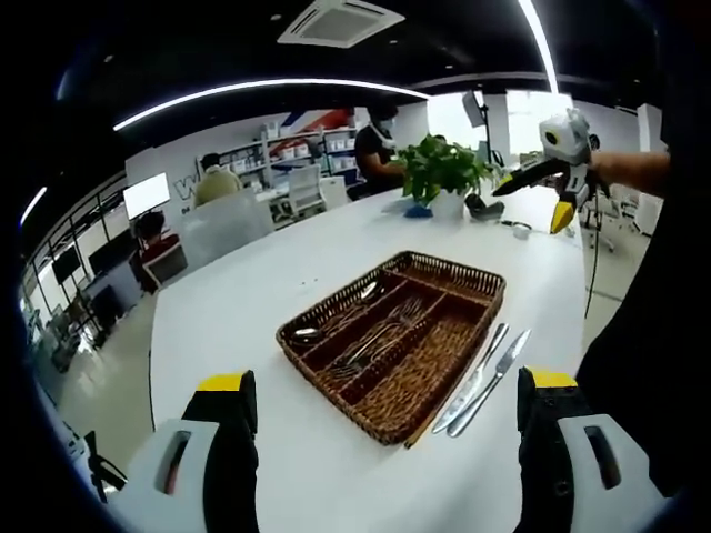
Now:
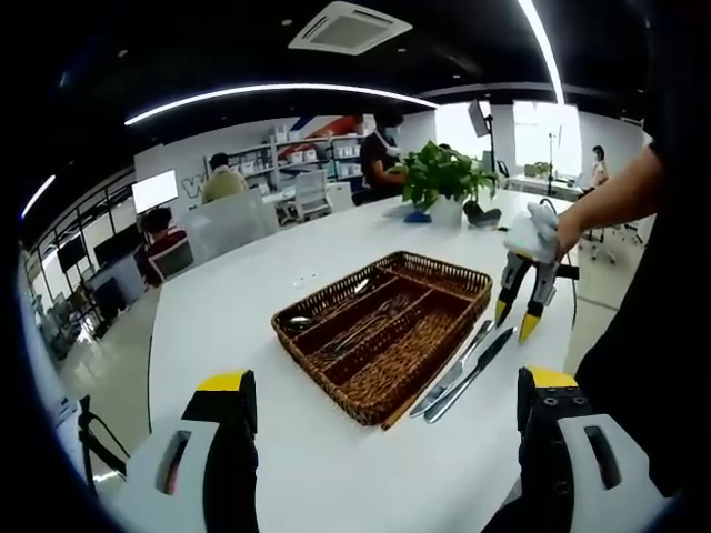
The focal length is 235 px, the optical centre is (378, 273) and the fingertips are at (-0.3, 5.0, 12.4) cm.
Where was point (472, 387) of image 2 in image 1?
[492, 397]
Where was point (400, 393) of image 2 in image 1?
[422, 410]
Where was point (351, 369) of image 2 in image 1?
[367, 385]
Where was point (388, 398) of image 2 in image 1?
[412, 418]
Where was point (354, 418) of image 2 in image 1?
[376, 438]
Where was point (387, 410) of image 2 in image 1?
[410, 428]
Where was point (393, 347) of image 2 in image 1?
[409, 357]
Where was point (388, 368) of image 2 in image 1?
[405, 381]
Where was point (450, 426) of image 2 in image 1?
[472, 437]
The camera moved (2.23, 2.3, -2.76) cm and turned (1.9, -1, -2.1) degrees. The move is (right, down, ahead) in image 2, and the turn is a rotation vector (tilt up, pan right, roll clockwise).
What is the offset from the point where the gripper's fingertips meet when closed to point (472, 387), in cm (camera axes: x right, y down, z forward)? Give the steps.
In image 1: (492, 397)
Lens distortion: too large to triangulate
Estimated depth: about 27.1 cm
Right of the camera: about 12.7 cm
Down from the camera: about 15.4 cm
From the fingertips = (right, down, depth) - fingertips = (12.7, 15.4, 27.1) - (-0.3, 5.0, 12.4) = (13.0, 10.4, 14.7) cm
Would the fingertips close on that exact spot? no
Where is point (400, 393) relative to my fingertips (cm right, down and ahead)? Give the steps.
In image 1: (422, 410)
Lens distortion: too large to triangulate
Estimated depth: about 25.3 cm
Right of the camera: about 2.7 cm
Down from the camera: about 14.3 cm
From the fingertips = (right, down, depth) - fingertips = (2.7, 14.3, 25.3) - (-0.3, 5.0, 12.4) = (3.0, 9.3, 12.9) cm
Would the fingertips close on that exact spot? no
